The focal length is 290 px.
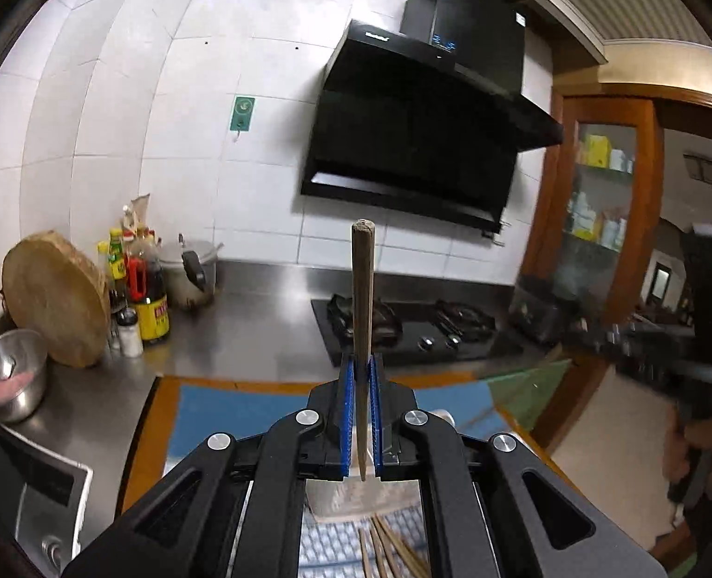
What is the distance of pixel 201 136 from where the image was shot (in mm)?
792

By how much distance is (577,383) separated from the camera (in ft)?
3.310

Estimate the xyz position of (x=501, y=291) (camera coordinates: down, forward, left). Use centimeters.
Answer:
(1.5, 139.1, -77.4)

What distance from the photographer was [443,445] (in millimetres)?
67

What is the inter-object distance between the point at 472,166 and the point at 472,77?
42.4 centimetres

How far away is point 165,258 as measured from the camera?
0.716 metres

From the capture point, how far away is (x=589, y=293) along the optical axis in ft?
3.416

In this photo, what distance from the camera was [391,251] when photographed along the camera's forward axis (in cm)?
116.4

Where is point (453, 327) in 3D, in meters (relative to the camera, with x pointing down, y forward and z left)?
(0.146, 1.022, -0.366)

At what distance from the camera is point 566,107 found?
0.995m

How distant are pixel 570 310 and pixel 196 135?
5.271 feet

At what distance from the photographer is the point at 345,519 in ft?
0.995

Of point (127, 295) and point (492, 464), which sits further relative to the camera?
point (127, 295)

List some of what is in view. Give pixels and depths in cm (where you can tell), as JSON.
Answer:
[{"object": "long brown wooden handle", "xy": [362, 286]}, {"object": "blue mat", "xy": [230, 411], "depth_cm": 45.0}]

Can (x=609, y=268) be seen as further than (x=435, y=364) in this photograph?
Yes

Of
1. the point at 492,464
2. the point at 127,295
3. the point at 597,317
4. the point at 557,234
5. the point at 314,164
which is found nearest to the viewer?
the point at 492,464

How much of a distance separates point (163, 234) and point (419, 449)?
1112 millimetres

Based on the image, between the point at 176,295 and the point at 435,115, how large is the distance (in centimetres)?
108.2
